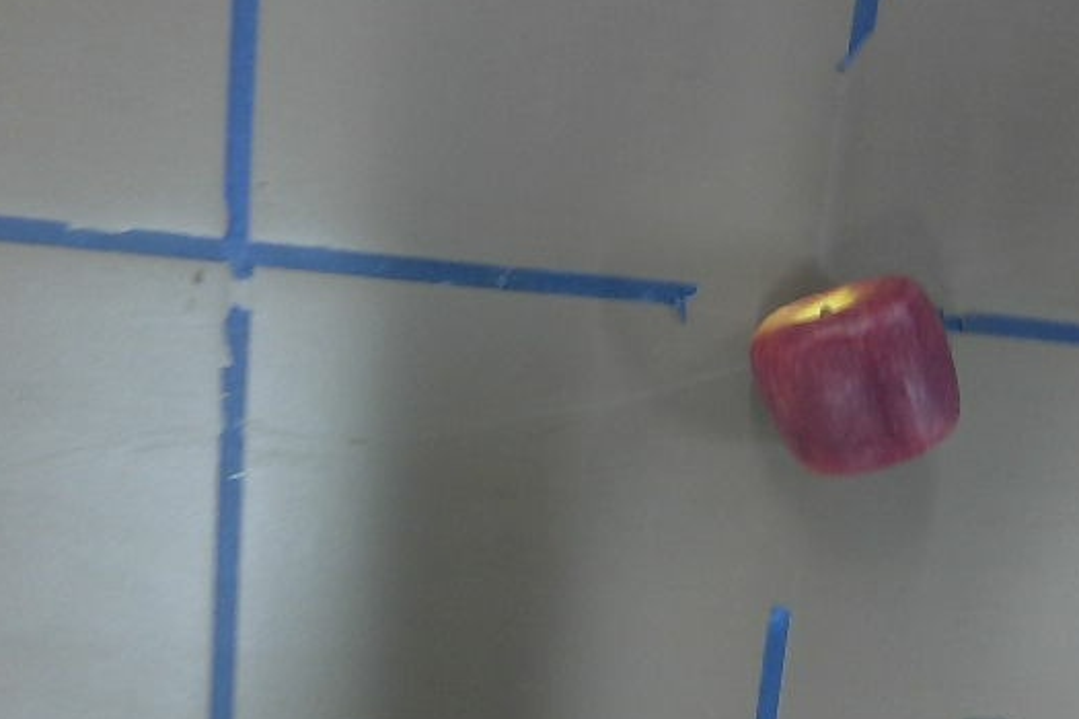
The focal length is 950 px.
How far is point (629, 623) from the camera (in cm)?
42.0
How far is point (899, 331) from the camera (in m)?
0.347
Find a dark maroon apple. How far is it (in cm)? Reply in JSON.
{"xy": [853, 368], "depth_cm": 35.0}
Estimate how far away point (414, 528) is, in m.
0.401
